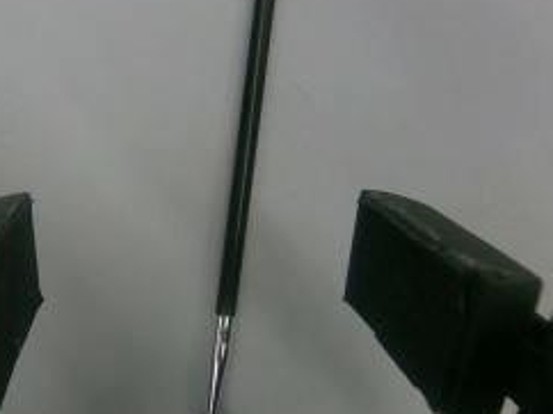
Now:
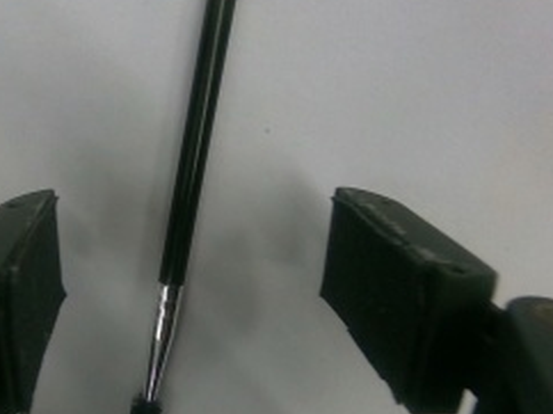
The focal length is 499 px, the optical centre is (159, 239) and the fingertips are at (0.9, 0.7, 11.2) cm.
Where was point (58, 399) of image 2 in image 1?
out of view
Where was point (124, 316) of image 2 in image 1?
[184, 344]
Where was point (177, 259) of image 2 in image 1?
[231, 289]
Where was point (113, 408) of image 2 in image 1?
out of view
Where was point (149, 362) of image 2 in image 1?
[209, 385]
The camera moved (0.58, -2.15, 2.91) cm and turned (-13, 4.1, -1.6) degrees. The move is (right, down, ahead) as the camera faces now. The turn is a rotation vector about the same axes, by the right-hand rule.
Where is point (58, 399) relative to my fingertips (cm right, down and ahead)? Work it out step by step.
Match in image 1: out of view, so can't triangulate
Estimated depth ≈ 12.5 cm
Right of the camera = (x − centre x) × depth / focal length = (58 − 159) × 12.5 / 499 = -2.5 cm
Down from the camera = (y − centre y) × depth / focal length = (399 − 239) × 12.5 / 499 = 4.0 cm
Offset = (right, down, depth) − fingertips = (-2.5, 4.0, 12.5) − (0.9, 0.7, 11.2) = (-3.4, 3.3, 1.3) cm
Is that point where the fingertips would close? no
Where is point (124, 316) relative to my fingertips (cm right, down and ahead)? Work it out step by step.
Match in image 1: (184, 344)
Lens distortion: small
Without the rotation = (184, 344) rotated by (13, -4.1, 1.6) degrees = (147, 229)
Parallax in y = 229 − 316 = -87 px
Pixels from centre = 229 − 239 = -10 px
Depth = (focal length × move down − pixels from centre × move ahead) / parallax = (499 × (-2.15) − (-10) × 2.91) / (-87) = (-1072.85 − (-29.1)) / (-87) = -1043.75 / (-87) = 12.0 cm
Right of the camera = (x − centre x) × depth / focal length = (124 − 159) × 12.0 / 499 = -0.8 cm
Down from the camera = (y − centre y) × depth / focal length = (316 − 239) × 12.0 / 499 = 1.9 cm
Offset = (right, down, depth) − fingertips = (-0.8, 1.9, 12.0) − (0.9, 0.7, 11.2) = (-1.7, 1.2, 0.8) cm
Is that point where the fingertips would close? maybe
